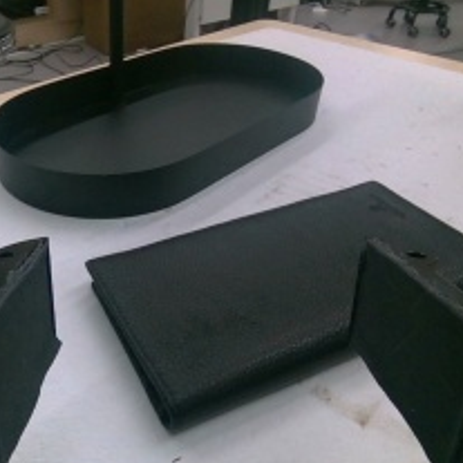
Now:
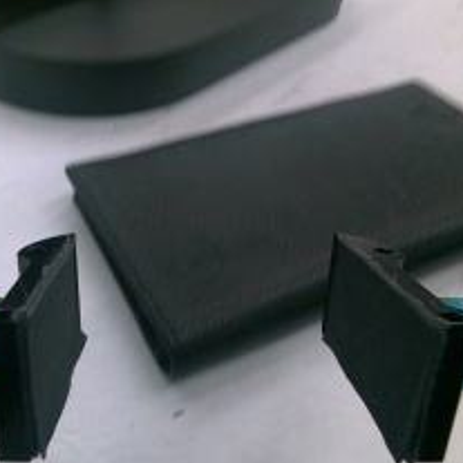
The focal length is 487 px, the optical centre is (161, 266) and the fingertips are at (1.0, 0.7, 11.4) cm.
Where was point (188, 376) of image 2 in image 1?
[184, 430]
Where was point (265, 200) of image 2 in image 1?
[246, 285]
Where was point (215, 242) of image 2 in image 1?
[205, 320]
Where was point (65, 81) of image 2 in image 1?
[82, 189]
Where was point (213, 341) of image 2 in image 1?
[203, 400]
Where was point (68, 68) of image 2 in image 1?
[84, 178]
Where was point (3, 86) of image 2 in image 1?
[32, 193]
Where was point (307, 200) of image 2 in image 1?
[280, 284]
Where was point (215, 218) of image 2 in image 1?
[206, 300]
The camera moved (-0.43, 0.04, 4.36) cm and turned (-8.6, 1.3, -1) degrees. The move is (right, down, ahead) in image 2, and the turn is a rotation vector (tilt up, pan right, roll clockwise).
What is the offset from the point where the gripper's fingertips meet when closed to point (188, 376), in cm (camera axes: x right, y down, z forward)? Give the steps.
Match in image 1: (184, 430)
Lens distortion: small
Corrected for the turn = (184, 430) rotated by (8.6, -1.3, 1) degrees = (170, 352)
Parallax in y = 352 - 376 = -24 px
Pixels from centre = 352 - 266 = 86 px
Depth = (focal length * move down - pixels from centre * move ahead) / parallax = (487 * 0.04 - 86 * 4.36) / (-24) = (19.48 - 374.96) / (-24) = -355.48 / (-24) = 14.8 cm
Right of the camera = (x - centre x) * depth / focal length = (188 - 161) * 14.8 / 487 = 0.8 cm
Down from the camera = (y - centre y) * depth / focal length = (376 - 266) * 14.8 / 487 = 3.3 cm
Offset = (right, down, depth) - fingertips = (0.8, 3.3, 14.8) - (1.0, 0.7, 11.4) = (-0.2, 2.6, 3.4) cm
Would closing now pinch that exact spot? no
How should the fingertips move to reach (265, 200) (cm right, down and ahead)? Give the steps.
Match in image 1: (246, 285)
Lens distortion: small
Corrected for the turn = (246, 285) rotated by (8.6, -1.3, 1) degrees = (235, 213)
Parallax in x = 235 - 265 = -30 px
Pixels from centre = 235 - 161 = 74 px
Depth = (focal length * move right - pixels from centre * move ahead) / parallax = (487 * (-0.43) - 74 * 4.36) / (-30) = (-209.41 - 322.64) / (-30) = -532.05 / (-30) = 17.7 cm
Right of the camera = (x - centre x) * depth / focal length = (265 - 161) * 17.7 / 487 = 3.8 cm
Down from the camera = (y - centre y) * depth / focal length = (200 - 266) * 17.7 / 487 = -2.4 cm
Offset = (right, down, depth) - fingertips = (3.8, -2.4, 17.7) - (1.0, 0.7, 11.4) = (2.8, -3.1, 6.3) cm
Would closing now pinch that exact spot? no
